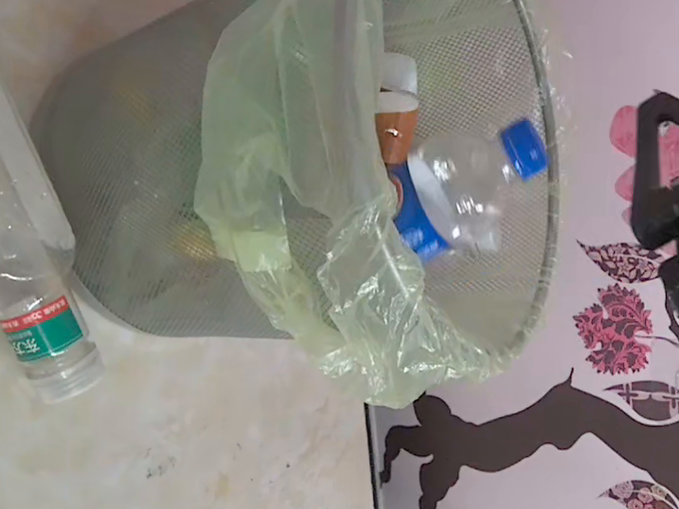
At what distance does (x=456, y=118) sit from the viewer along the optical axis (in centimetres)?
52.2

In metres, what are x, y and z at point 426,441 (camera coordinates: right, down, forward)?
(0.109, 0.208, 0.783)

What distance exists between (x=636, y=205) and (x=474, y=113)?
0.253m

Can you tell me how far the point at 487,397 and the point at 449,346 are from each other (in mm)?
445

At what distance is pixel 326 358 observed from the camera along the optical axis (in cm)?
33.4

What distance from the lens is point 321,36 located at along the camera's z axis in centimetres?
30.6

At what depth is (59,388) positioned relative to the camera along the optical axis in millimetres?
446

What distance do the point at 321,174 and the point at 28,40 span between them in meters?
0.292

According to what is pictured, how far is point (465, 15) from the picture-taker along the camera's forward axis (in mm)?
481

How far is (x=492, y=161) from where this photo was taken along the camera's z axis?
511mm

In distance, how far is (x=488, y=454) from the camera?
0.731 meters

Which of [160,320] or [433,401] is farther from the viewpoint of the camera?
[433,401]

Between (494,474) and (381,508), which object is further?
(381,508)

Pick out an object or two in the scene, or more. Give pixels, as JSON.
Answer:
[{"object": "clear greenish bag", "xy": [258, 203]}]

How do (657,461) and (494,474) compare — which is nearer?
(657,461)

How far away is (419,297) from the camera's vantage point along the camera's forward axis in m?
0.298

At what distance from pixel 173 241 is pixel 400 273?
176 millimetres

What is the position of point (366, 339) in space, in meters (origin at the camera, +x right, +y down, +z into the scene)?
(0.015, 0.036, 0.303)
